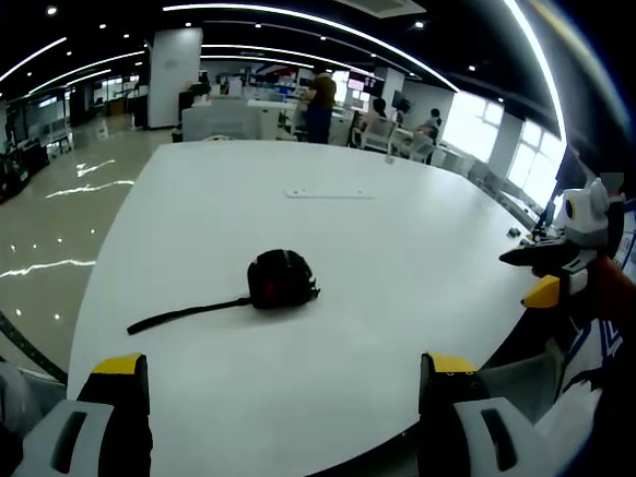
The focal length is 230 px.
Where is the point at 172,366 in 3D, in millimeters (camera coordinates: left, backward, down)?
(177, -212, 159)

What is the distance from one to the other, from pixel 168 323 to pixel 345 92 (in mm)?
4658

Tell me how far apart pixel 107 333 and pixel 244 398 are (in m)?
0.217

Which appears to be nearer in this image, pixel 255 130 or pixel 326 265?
pixel 326 265

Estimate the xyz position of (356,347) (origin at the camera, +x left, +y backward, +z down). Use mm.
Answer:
(-59, -304, 156)

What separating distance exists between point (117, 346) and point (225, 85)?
21.011 feet

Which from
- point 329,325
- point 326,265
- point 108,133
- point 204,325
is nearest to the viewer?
point 204,325

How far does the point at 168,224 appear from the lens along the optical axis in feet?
1.363

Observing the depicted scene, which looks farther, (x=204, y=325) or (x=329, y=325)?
(x=329, y=325)

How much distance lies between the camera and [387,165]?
1.184 metres

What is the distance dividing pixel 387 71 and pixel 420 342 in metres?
7.582

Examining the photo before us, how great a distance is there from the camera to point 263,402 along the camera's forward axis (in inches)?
8.43

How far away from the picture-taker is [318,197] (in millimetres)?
654

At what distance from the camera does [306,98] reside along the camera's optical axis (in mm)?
2856

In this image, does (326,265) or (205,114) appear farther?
(205,114)

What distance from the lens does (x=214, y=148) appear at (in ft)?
2.754

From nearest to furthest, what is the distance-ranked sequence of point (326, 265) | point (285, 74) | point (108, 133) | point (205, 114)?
1. point (326, 265)
2. point (205, 114)
3. point (108, 133)
4. point (285, 74)

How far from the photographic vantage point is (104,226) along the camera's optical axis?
1397 mm

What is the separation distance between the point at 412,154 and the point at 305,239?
144.42 inches

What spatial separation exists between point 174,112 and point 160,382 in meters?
5.818

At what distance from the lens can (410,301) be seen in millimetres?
403

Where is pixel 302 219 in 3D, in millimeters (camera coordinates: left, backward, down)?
(37, -538, -43)

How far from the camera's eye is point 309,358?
27.6 centimetres
